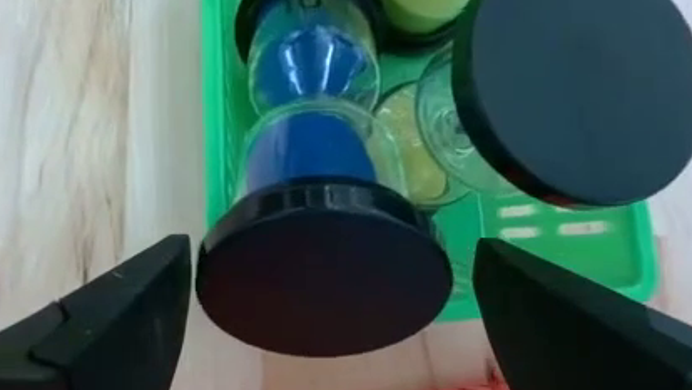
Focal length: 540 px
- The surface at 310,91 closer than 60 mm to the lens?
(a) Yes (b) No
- b
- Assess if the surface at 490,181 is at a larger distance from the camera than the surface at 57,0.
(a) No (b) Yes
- a
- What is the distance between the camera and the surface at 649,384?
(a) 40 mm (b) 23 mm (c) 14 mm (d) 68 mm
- d
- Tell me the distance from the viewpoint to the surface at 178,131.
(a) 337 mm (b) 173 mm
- b
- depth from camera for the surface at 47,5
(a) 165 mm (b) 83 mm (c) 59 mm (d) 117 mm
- a
